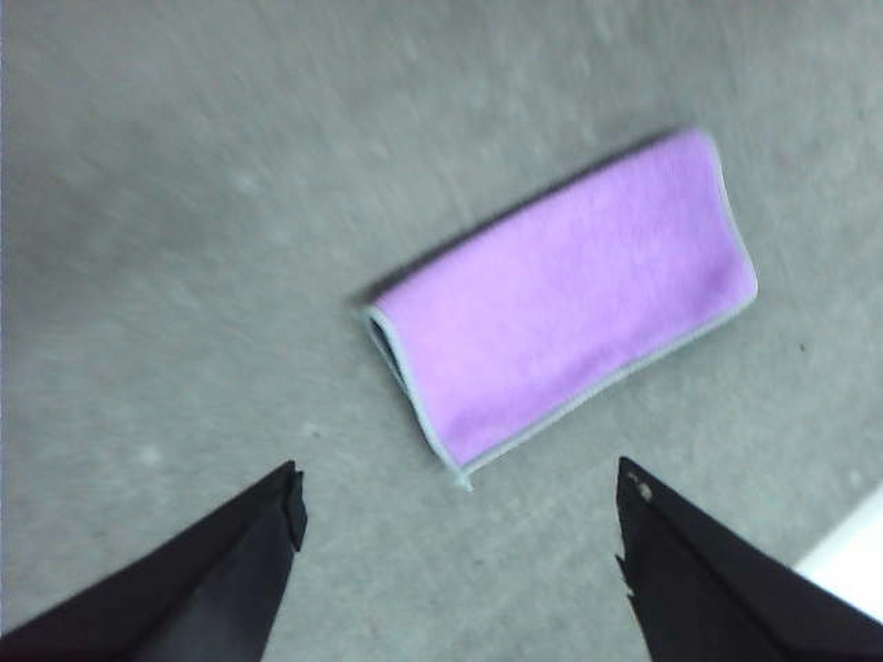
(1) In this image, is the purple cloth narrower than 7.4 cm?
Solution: no
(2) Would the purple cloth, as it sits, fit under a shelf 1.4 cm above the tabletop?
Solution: no
